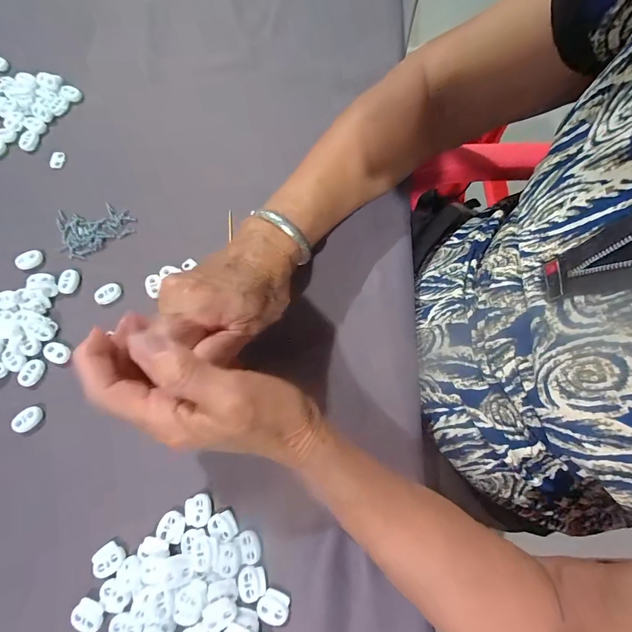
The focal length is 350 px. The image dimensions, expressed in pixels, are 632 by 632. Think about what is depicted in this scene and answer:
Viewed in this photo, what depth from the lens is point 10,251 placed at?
0.537 meters

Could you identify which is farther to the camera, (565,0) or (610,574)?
(565,0)

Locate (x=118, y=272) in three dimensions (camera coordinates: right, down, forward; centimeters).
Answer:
(-31.8, -6.9, 59.3)

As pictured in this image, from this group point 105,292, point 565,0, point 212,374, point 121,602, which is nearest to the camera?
point 212,374

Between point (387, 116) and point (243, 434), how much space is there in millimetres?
271

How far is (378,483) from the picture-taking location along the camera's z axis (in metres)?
0.219

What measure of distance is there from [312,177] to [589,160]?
0.183 meters

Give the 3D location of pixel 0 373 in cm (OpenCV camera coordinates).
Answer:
(-25.9, 4.8, 30.5)

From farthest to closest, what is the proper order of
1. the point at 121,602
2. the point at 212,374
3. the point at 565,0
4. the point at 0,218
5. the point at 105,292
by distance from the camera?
the point at 0,218 → the point at 105,292 → the point at 121,602 → the point at 565,0 → the point at 212,374

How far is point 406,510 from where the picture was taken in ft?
0.698

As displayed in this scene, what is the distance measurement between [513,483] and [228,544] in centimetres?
23.9

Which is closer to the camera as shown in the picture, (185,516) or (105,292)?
(185,516)

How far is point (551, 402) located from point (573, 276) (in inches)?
3.08

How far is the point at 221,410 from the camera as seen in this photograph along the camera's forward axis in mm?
179

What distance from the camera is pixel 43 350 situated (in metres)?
0.309

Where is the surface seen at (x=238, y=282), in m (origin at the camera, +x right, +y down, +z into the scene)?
(-0.048, -0.020, 0.224)

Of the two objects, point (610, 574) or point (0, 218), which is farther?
point (0, 218)

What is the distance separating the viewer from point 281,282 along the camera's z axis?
24.8 cm

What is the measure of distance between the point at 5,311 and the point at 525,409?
1.415 ft

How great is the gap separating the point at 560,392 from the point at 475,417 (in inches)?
3.50

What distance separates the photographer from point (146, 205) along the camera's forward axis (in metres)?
0.568

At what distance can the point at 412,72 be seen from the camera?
0.291 metres

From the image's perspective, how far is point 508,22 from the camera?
0.252 metres
